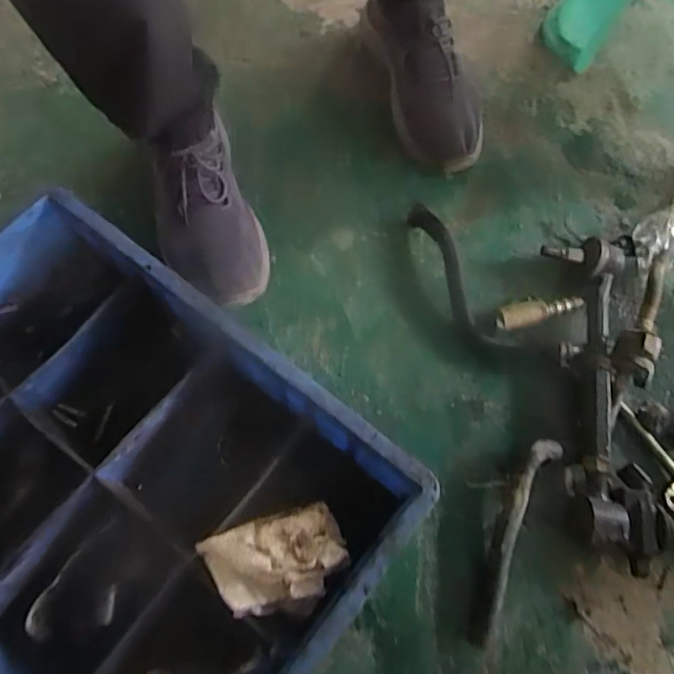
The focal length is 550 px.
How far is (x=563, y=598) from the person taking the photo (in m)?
0.467

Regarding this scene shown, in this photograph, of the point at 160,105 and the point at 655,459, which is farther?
the point at 655,459

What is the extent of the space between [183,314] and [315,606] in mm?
269

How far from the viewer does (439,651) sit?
446mm

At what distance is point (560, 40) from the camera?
0.704 meters

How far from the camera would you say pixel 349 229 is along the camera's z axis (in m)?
0.611

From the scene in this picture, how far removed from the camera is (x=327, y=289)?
0.574 m

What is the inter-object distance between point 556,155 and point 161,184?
1.496ft

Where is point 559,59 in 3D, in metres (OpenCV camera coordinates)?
(0.288, -0.358, 0.712)

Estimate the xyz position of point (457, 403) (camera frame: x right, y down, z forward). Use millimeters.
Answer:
(116, 65, 532)

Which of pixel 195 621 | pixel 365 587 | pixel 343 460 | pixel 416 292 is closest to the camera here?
pixel 365 587

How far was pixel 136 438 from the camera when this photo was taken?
0.444 m

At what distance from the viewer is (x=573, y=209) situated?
619 mm

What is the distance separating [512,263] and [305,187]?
0.249m

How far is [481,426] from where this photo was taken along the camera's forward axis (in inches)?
20.57

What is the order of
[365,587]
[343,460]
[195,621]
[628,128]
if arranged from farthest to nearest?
[628,128], [343,460], [195,621], [365,587]

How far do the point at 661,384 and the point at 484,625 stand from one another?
287 millimetres

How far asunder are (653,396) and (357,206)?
1.183 feet

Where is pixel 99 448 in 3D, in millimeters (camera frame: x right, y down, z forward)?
(-212, 100, 493)

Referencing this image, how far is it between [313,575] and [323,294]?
27.6 centimetres

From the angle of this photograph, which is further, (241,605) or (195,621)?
(195,621)

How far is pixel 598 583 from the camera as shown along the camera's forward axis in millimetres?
467

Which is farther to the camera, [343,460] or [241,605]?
[343,460]
